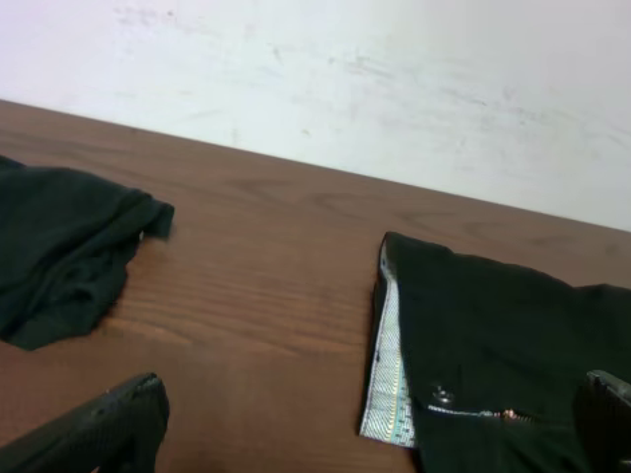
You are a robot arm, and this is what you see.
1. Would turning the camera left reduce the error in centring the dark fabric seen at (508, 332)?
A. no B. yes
A. no
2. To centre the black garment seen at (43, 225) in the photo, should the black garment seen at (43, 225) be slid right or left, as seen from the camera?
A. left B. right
B. right
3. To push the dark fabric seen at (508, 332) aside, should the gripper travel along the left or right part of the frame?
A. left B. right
B. right
